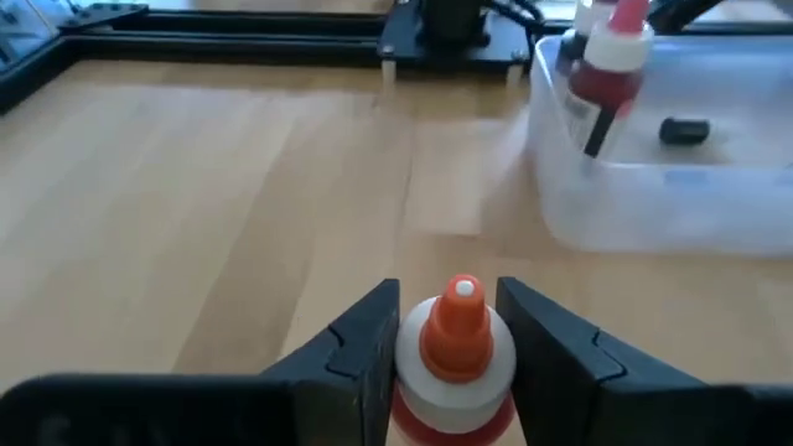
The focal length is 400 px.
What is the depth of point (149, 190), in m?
0.267
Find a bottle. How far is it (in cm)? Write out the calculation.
Position in the image: (452, 409)
Edge pixels: (394, 359), (514, 362)
Span in pixels = √((514 − 394)² + (362 − 359)²) = 120 px
True span ≈ 2.5 cm
Distance = focal length × true span / span in pixels = 400 × 2.5 / 120 = 8.3 cm
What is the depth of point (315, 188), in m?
0.264
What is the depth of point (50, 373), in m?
0.191
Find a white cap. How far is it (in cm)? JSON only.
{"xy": [617, 51], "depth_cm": 19.0}
